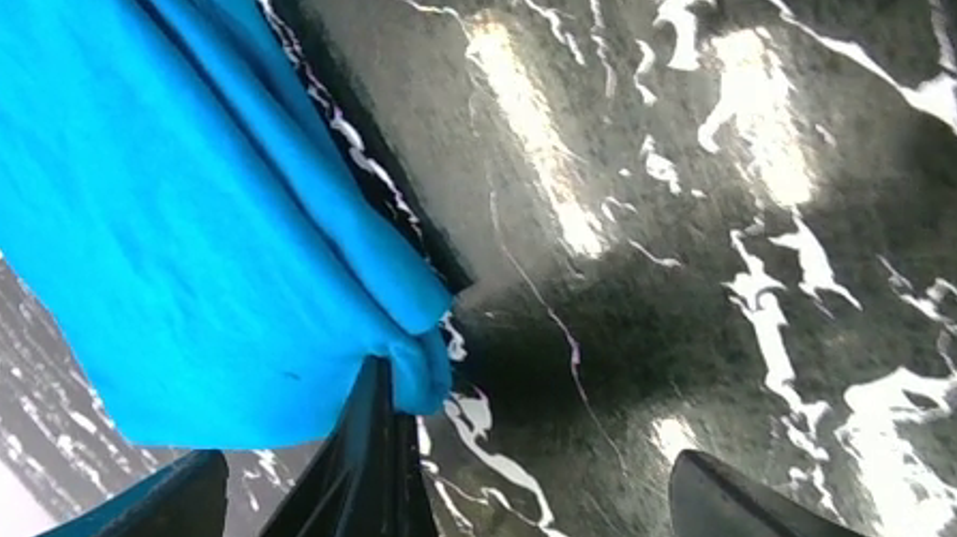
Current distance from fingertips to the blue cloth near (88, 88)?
17 centimetres

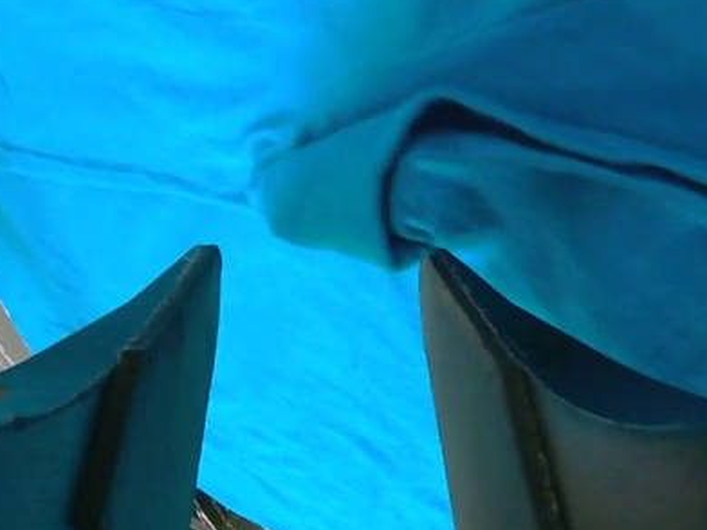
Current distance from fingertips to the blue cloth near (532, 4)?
7 centimetres

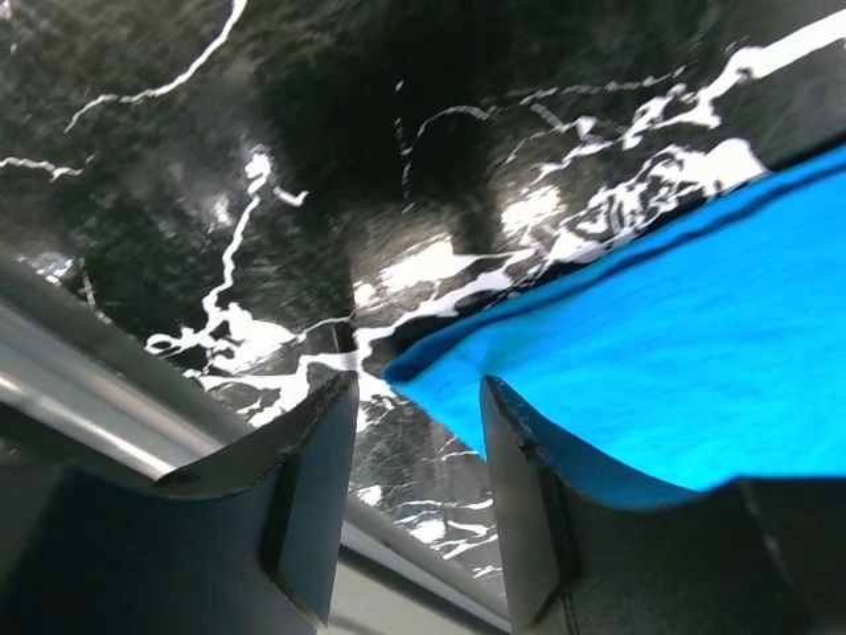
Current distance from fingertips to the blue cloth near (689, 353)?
8 centimetres

